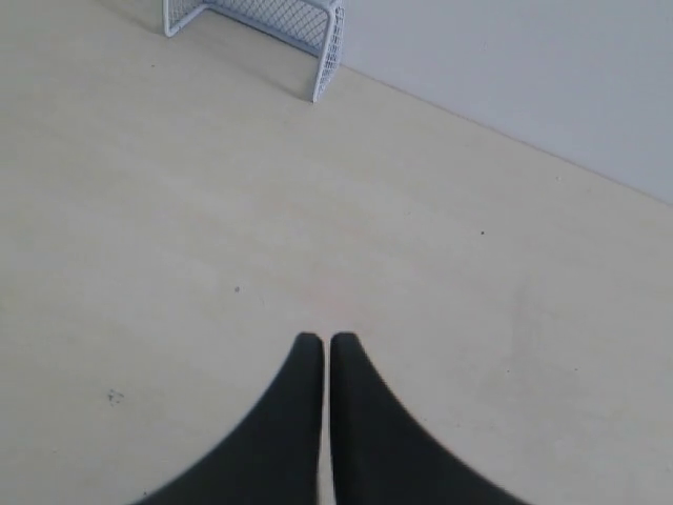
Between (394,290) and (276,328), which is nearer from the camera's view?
(276,328)

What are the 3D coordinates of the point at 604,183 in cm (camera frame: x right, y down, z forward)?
(32.8, -5.7, 63.7)

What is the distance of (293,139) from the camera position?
0.57 meters

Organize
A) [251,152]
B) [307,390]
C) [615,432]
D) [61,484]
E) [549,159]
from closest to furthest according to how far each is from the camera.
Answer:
[307,390], [61,484], [615,432], [251,152], [549,159]

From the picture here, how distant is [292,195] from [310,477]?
0.47 metres

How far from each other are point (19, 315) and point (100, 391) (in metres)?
0.09

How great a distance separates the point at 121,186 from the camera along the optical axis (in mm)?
489

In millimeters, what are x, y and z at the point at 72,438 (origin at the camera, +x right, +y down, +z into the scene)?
(-183, 144, 364)

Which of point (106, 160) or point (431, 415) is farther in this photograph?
point (106, 160)

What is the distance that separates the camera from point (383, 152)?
0.59m

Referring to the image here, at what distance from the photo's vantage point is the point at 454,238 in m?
0.54

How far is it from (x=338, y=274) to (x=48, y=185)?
0.900ft

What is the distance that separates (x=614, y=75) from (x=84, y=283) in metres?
0.55

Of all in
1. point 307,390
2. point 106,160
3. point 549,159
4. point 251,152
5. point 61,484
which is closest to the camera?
point 307,390

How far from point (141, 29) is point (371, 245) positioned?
15.00 inches

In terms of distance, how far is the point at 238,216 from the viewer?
1.633ft

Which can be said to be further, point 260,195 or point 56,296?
point 260,195

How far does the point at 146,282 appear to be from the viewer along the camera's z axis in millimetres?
440

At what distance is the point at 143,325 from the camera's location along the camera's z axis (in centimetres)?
41.9

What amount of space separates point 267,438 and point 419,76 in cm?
60.7

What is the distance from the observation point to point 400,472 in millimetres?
65

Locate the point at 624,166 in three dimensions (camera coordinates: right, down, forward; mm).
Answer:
(342, -76, 618)

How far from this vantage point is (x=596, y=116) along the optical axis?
583 millimetres
